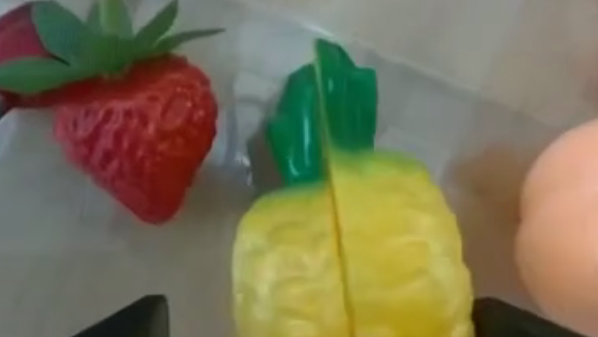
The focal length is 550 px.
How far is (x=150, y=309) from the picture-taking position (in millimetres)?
94

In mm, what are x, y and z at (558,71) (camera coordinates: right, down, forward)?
(72, -27, 158)

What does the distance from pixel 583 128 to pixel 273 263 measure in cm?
8.0

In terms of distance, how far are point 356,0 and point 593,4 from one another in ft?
0.23

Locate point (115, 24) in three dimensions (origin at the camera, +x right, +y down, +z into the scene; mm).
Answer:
(-38, -29, 114)

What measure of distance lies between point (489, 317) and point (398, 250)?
22 mm

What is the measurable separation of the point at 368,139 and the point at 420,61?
45 millimetres

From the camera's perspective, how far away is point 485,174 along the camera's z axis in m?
0.15

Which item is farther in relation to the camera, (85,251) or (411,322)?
(85,251)

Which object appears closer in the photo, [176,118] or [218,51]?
[176,118]

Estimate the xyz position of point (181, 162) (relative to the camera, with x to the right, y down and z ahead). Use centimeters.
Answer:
(-2.4, -0.1, 10.9)

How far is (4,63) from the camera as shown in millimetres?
106

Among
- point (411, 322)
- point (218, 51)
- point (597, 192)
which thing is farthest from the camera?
point (218, 51)

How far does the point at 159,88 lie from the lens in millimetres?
107

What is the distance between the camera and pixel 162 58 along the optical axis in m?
0.12

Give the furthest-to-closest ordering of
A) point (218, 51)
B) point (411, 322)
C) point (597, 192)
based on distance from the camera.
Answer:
point (218, 51)
point (597, 192)
point (411, 322)

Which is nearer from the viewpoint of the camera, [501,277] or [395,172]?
[395,172]

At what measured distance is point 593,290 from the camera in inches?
4.37

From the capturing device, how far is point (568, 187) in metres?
0.12

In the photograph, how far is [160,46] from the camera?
0.12 m

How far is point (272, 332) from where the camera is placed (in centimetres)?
9.2

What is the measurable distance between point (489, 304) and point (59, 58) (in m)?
0.10

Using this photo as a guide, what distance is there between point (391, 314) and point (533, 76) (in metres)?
0.10
